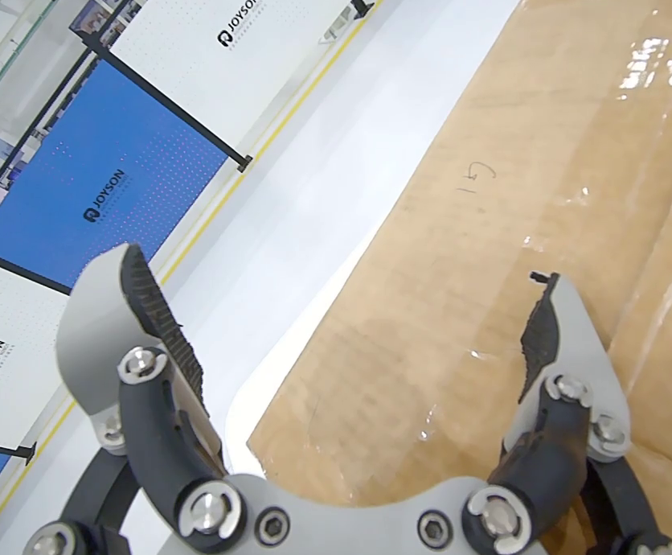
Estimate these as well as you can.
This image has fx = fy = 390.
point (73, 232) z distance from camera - 250 centimetres
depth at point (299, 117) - 259 centimetres
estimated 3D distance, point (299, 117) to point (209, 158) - 70 centimetres
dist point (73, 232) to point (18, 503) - 194 centimetres
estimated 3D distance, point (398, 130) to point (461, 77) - 35 centimetres
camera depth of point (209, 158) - 271 centimetres
